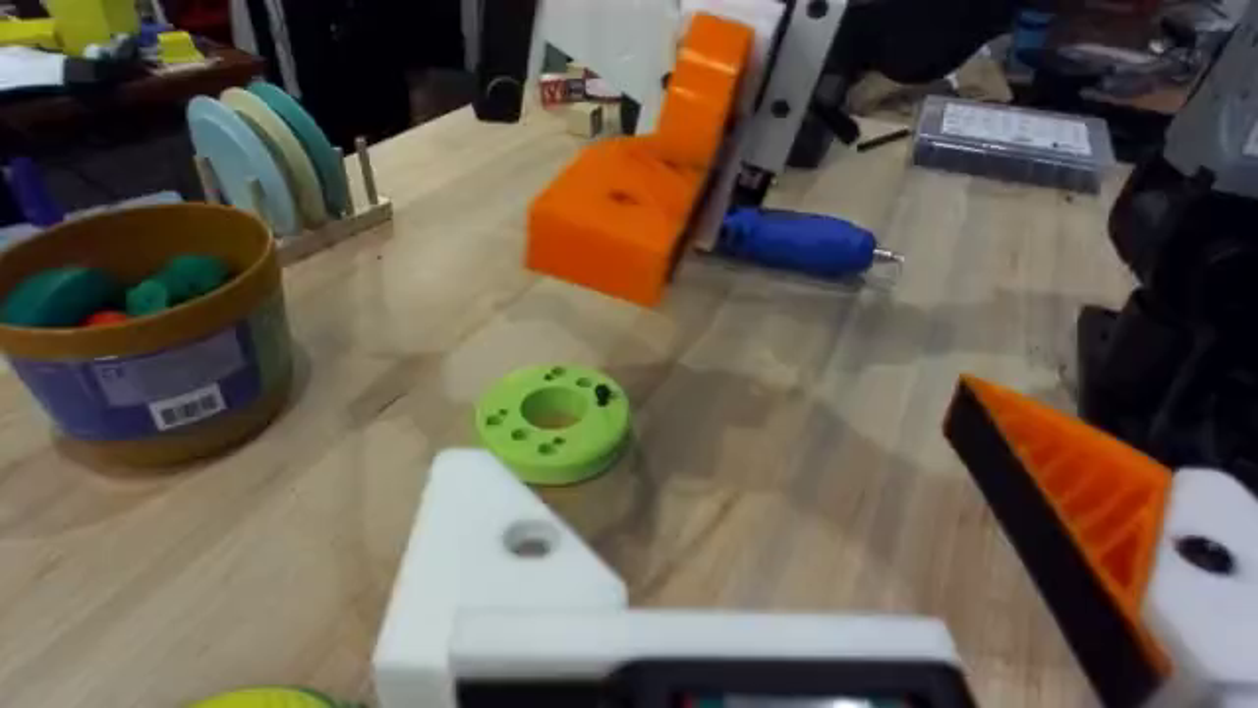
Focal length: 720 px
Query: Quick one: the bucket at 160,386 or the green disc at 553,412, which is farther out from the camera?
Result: the green disc
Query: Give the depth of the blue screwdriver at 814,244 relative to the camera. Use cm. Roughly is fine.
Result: about 56 cm
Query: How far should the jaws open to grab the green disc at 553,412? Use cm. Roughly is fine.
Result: about 9 cm
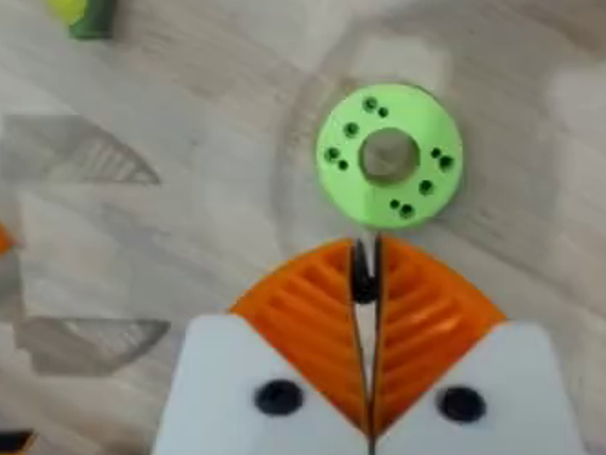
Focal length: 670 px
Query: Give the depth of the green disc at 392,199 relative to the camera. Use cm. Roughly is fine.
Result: about 42 cm
